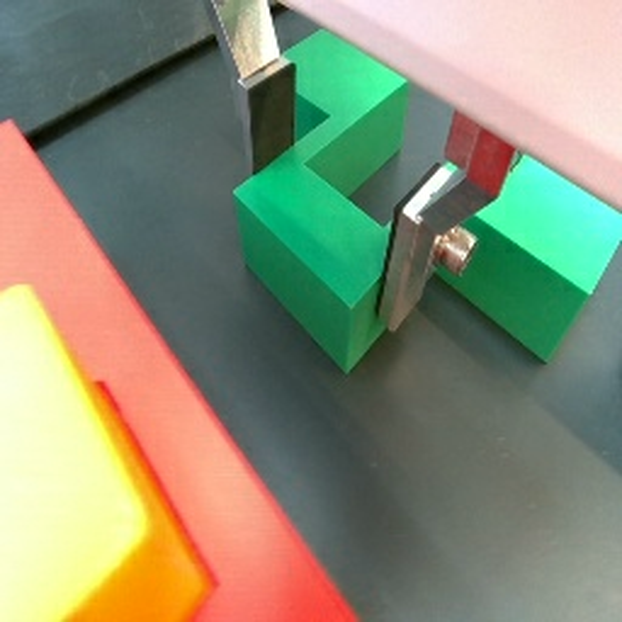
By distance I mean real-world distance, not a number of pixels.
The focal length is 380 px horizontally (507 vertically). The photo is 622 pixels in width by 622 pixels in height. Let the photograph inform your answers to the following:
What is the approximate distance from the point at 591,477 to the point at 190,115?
0.23 metres

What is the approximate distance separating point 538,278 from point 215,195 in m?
0.15

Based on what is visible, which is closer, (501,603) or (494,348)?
(501,603)

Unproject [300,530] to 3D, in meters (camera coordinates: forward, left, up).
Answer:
(0.115, 0.001, -0.049)

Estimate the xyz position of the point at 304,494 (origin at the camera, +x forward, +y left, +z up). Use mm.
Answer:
(120, 0, -43)

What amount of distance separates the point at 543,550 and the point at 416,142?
156 millimetres

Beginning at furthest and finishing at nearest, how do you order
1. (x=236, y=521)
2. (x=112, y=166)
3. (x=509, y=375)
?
(x=112, y=166), (x=509, y=375), (x=236, y=521)

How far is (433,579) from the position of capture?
0.11 m

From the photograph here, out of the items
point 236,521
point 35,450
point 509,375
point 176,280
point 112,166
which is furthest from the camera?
point 112,166

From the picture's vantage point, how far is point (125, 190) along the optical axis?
195mm

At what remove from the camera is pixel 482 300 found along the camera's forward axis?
0.491 feet

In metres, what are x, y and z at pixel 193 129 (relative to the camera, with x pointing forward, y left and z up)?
(0.219, 0.064, 0.080)

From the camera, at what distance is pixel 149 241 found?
0.578ft

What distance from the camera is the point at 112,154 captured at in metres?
0.21

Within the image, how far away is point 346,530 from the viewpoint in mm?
114

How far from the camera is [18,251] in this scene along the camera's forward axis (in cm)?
9.8

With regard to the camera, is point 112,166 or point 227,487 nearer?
point 227,487

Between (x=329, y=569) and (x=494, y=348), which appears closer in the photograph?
(x=329, y=569)

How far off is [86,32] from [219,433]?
0.23m

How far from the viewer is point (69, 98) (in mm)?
218

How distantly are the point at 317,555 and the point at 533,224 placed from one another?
0.415ft

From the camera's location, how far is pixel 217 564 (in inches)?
2.44

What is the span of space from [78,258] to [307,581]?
8.0cm
